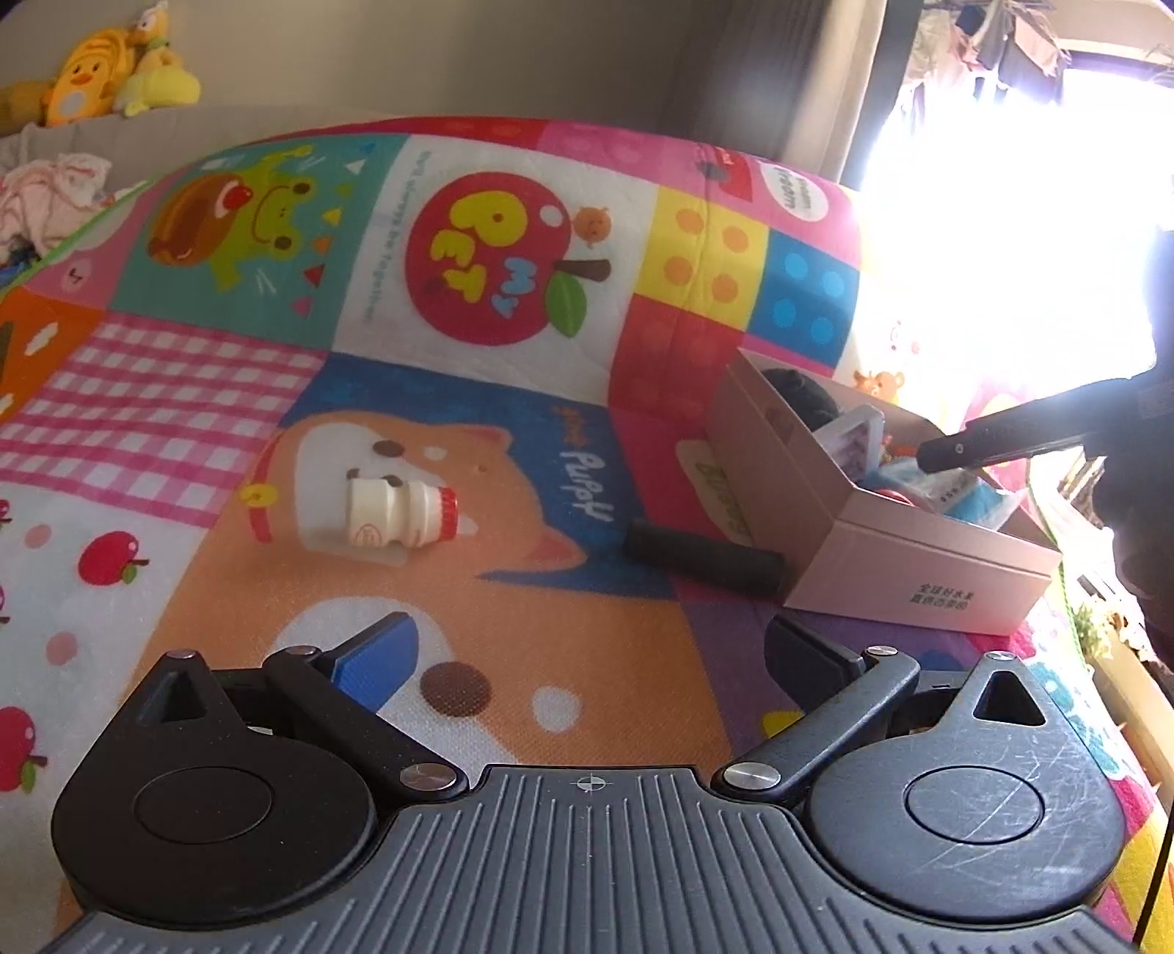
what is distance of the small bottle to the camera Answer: approx. 19.8 centimetres
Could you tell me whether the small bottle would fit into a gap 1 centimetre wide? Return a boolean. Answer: false
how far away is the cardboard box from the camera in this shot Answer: approx. 22.8 centimetres
